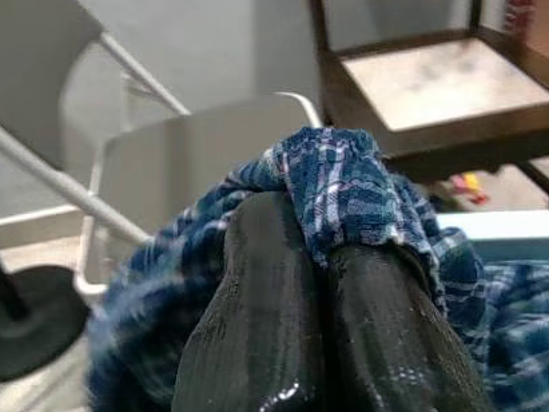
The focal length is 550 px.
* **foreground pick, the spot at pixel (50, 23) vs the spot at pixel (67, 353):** the spot at pixel (50, 23)
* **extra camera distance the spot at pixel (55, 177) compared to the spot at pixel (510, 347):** 0.282m
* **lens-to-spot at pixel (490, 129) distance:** 0.811m
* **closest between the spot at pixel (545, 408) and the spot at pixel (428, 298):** the spot at pixel (428, 298)
